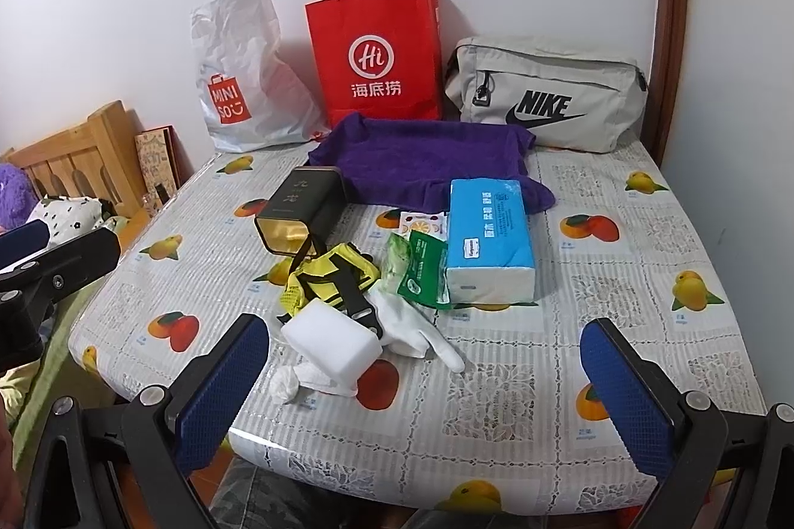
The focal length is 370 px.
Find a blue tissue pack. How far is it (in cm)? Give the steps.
Pixel: (488, 249)
Edge pixels: (448, 241), (530, 241)
Apparent span = 530 - 448 = 82 px
Physical span: about 8.5 cm
Distance from the camera = focal length * physical span / apparent span = 370 * 8.5 / 82 = 38.4 cm
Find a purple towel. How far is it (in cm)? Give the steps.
Pixel: (404, 165)
Edge pixels: (308, 156), (526, 173)
Apparent span = sqrt((526 - 308)^2 + (173 - 156)^2) = 219 px
Physical span: about 35.0 cm
Distance from the camera = focal length * physical span / apparent span = 370 * 35.0 / 219 = 59.1 cm
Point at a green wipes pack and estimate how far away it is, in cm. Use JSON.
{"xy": [424, 279], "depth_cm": 37.7}
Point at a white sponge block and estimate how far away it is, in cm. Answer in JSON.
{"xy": [338, 344], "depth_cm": 29.0}
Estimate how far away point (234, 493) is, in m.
0.297
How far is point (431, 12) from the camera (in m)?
0.588
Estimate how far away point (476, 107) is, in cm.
64.3
